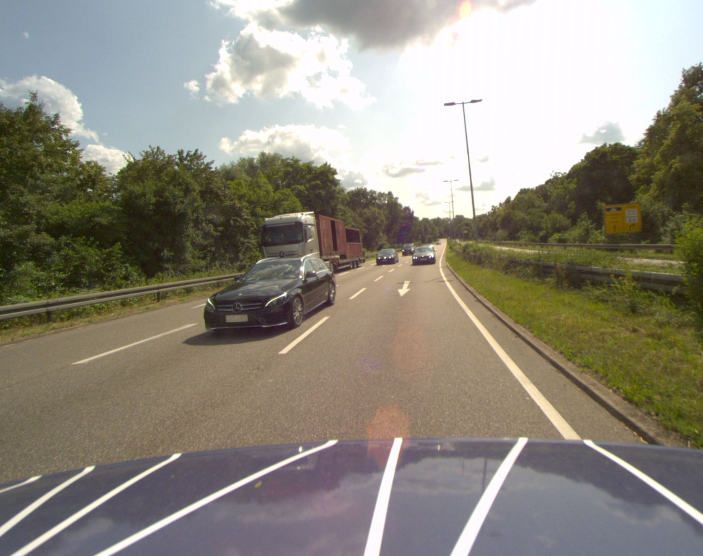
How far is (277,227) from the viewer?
20.2 meters

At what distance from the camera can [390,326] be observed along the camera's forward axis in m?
7.96

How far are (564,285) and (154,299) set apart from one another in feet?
47.5

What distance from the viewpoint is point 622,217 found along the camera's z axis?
999 inches

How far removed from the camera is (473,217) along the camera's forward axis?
72.6 feet

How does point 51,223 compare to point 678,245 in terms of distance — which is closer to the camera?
point 678,245

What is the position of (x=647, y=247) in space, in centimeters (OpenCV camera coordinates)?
(1852, -186, 2066)

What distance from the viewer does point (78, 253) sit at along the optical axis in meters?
15.8

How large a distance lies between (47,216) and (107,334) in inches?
412

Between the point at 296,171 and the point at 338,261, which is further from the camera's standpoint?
the point at 296,171

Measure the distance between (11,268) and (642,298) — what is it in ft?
60.7

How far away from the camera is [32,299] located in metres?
12.0

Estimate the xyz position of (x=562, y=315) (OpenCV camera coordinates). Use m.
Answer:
(4.23, 0.75, 6.91)

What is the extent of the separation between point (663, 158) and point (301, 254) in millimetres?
30995

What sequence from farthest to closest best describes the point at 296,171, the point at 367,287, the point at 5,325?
the point at 296,171
the point at 367,287
the point at 5,325

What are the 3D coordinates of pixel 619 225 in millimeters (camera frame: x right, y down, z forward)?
(20571, -3970, 25506)

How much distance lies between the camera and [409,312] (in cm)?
930

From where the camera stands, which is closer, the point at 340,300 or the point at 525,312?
the point at 525,312

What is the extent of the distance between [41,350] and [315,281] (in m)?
5.91

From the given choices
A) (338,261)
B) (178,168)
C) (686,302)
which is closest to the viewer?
(686,302)

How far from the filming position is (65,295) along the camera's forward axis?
13.0 metres

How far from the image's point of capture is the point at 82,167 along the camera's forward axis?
25.3m

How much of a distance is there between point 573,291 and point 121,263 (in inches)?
691
